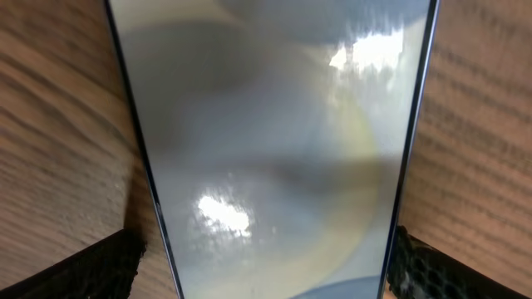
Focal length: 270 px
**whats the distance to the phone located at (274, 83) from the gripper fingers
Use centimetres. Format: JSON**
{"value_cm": 5.6}

